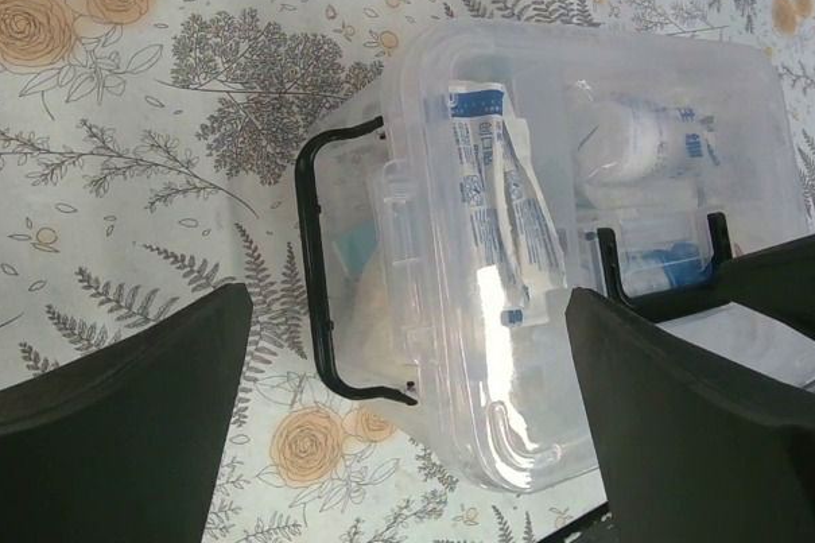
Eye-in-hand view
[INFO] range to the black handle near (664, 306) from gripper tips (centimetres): 13.1
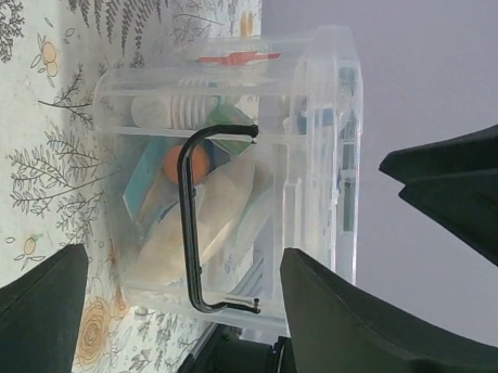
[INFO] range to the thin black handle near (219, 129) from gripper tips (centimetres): 9.8
